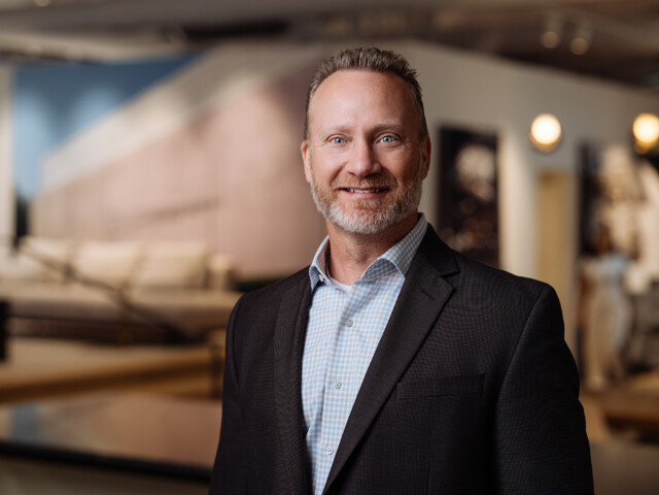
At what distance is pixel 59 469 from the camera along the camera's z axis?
3.93 metres

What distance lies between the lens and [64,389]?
6980mm

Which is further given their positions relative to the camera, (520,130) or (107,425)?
(520,130)

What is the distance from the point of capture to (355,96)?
122 centimetres

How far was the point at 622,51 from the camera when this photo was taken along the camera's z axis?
887 centimetres

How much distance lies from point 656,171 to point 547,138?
3.43 m

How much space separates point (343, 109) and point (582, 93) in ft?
27.9

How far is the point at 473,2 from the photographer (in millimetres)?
7285

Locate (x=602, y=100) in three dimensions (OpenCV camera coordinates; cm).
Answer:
(307, -165, 931)

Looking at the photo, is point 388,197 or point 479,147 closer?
point 388,197

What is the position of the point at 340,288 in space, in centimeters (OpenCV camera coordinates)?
(2, 7, 138)

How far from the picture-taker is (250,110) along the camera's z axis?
8.88 meters

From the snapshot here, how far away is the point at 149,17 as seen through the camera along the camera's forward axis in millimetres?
8750

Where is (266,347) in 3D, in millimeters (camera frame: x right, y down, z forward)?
(-111, 174, 1448)

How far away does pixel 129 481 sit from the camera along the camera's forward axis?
12.2 ft

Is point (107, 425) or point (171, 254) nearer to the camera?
point (107, 425)

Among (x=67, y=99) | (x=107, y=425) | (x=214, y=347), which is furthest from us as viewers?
(x=67, y=99)

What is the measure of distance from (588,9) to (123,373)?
529 centimetres

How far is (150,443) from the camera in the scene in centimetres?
396

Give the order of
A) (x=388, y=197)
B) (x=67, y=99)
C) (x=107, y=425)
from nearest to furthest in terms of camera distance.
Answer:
(x=388, y=197) → (x=107, y=425) → (x=67, y=99)

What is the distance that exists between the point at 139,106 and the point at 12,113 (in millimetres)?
1883

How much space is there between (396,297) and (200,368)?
697 centimetres

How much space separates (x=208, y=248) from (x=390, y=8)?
10.7 ft
